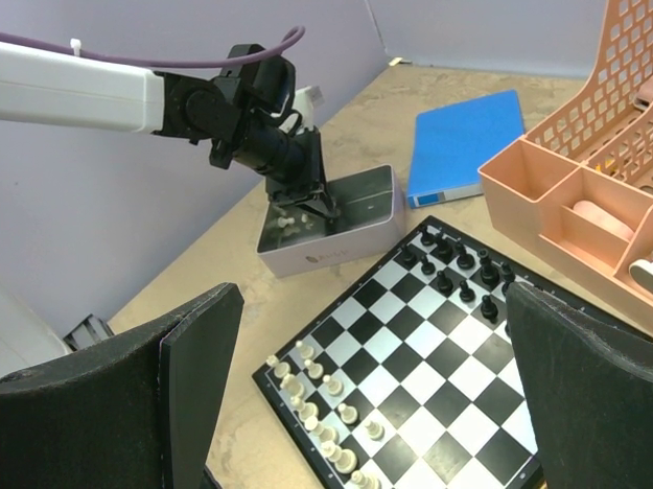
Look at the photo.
(1) how far is the white pawn at (342, 457) off the gripper centerline, left or right (centimetres)? Round it.
Solution: left 3 centimetres
(2) Looking at the gripper, is the board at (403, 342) off to its left or its right?
Solution: right
(3) How far does the arm still need to advance before the fingertips are even with the board (centimetres)? Round it.
Solution: about 13 centimetres
(4) How far should I advance the hand so its fingertips are level with the white pawn at (342, 457) (centimetres)? Round it.
Solution: about 2 centimetres
